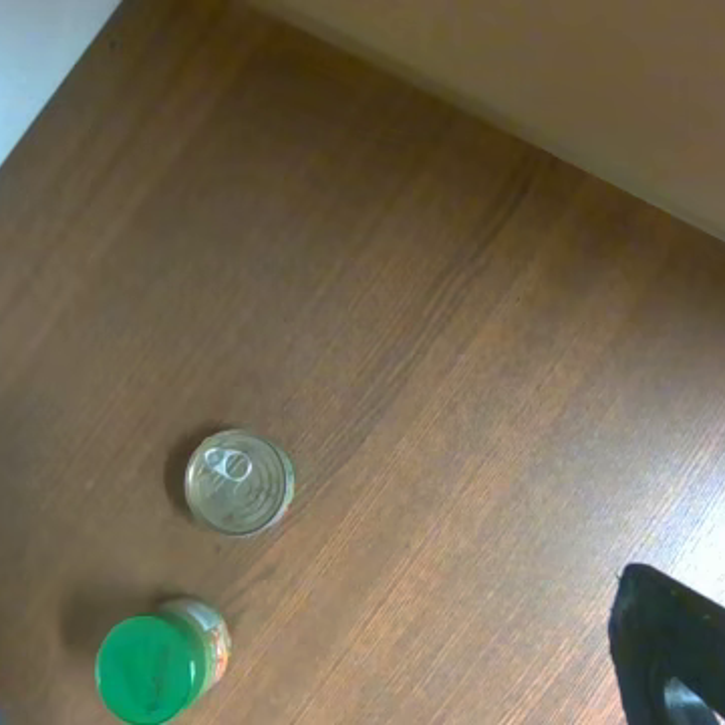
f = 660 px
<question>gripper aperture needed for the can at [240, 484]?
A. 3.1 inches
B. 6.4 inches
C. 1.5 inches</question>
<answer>A</answer>
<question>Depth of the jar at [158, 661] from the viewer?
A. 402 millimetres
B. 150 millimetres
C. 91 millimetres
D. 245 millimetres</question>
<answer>A</answer>
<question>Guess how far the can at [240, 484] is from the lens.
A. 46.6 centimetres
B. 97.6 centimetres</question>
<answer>A</answer>
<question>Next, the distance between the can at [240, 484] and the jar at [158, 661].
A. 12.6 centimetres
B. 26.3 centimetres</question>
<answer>A</answer>
